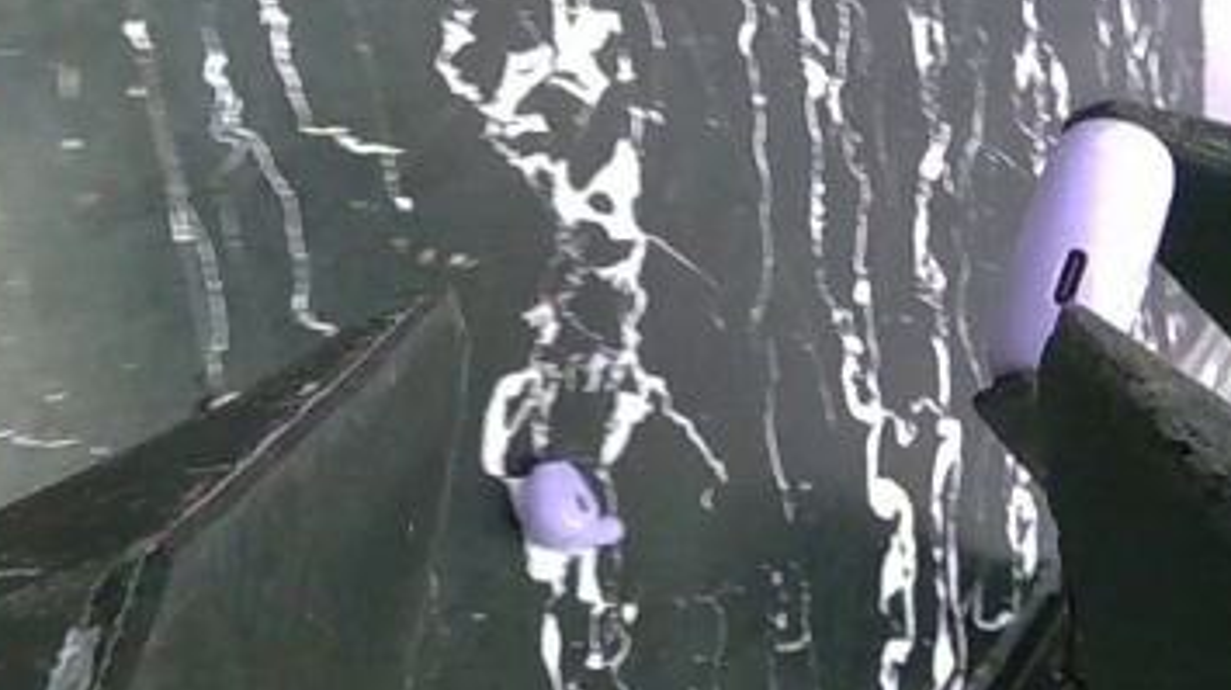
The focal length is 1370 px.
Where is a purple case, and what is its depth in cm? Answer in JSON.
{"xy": [1097, 220], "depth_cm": 20.0}
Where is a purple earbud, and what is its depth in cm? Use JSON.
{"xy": [556, 504], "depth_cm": 26.8}
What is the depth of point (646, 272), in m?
0.303
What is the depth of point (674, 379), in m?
0.315
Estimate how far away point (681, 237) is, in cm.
31.4
